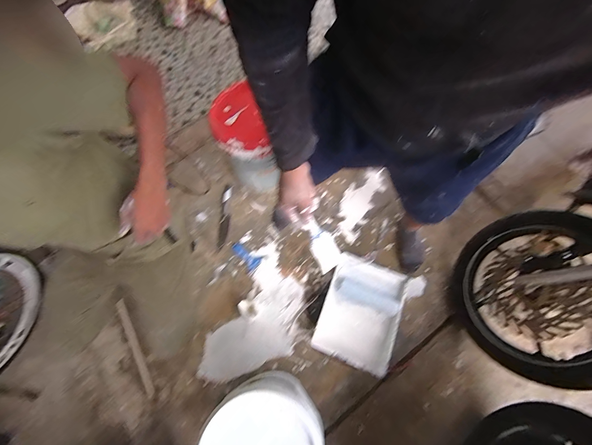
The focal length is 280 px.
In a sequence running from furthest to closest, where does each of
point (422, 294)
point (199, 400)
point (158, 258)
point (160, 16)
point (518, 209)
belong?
point (160, 16)
point (518, 209)
point (422, 294)
point (199, 400)
point (158, 258)

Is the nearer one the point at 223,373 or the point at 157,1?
the point at 223,373

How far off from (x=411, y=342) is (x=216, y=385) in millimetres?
747

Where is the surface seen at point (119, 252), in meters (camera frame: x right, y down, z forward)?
(-0.522, 0.089, 0.833)

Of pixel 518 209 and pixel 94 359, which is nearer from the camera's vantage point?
pixel 94 359

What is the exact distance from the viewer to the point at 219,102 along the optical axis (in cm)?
104.8

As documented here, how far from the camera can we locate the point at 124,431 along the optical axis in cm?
97.8

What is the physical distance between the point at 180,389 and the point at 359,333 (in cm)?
68.5

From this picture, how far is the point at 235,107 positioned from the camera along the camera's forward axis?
1049 millimetres

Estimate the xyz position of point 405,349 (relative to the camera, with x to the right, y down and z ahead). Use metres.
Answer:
(0.419, 0.486, 1.077)

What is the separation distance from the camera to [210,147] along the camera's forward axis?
141.9 centimetres

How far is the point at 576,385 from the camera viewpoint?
0.791m

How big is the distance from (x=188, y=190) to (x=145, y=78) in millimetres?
775

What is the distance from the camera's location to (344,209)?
1295 mm

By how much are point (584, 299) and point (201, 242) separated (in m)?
1.307

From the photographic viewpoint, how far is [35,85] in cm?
87.7

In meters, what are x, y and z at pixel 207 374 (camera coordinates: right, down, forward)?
(-0.326, 0.561, 1.039)

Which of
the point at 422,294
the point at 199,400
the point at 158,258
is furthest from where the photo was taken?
the point at 422,294

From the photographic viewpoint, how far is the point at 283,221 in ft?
4.170

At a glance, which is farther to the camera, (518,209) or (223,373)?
(518,209)

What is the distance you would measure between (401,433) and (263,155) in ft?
3.537

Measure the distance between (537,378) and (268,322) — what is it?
0.889m

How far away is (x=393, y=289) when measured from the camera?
1.120m
